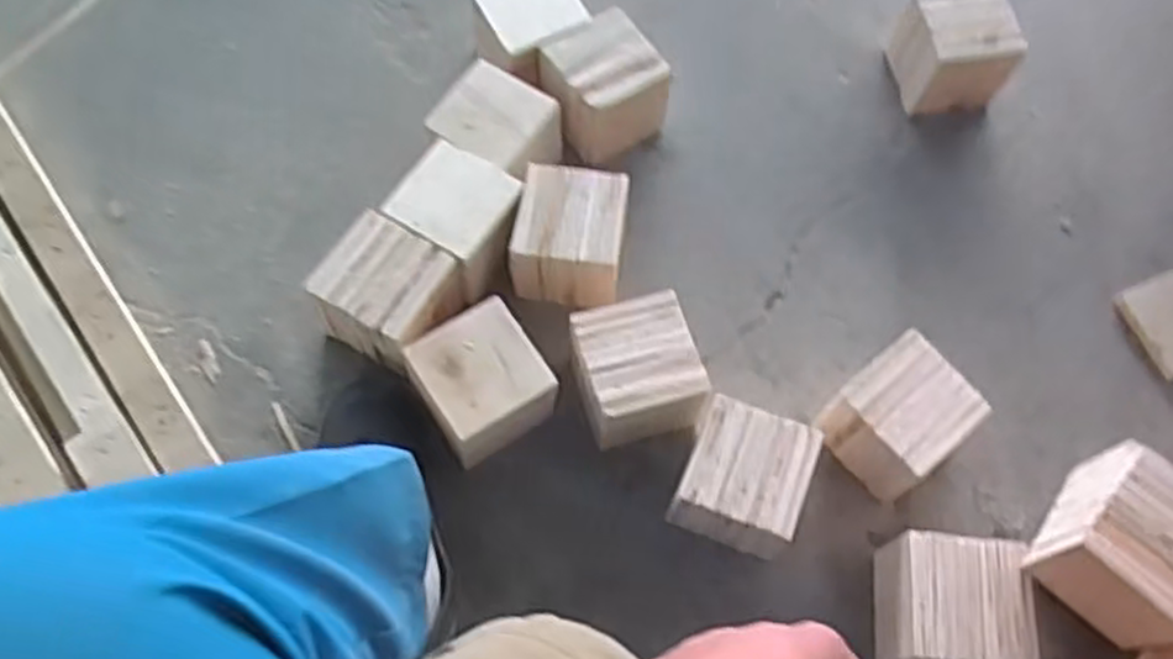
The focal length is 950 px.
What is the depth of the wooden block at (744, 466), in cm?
78.1
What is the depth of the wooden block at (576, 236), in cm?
86.9
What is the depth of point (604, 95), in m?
0.89
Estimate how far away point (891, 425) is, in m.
0.77
